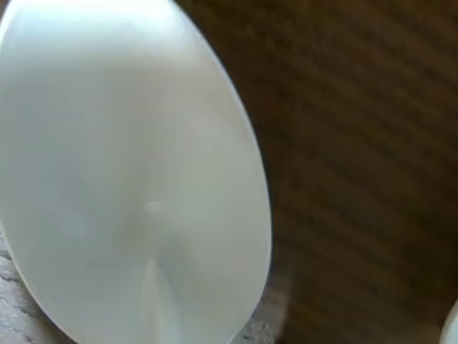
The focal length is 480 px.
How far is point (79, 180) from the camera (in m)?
0.066
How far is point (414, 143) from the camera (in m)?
0.073
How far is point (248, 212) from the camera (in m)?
0.069
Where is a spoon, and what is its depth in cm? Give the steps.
Position in the image: (125, 159)
Edges: (15, 262), (265, 193)
Span in the image = √((265 - 15)² + (262 - 193)²) = 259 px
Actual span ≈ 3.7 cm
Distance from the camera = focal length · actual span / span in the image = 480 · 3.7 / 259 = 6.9 cm
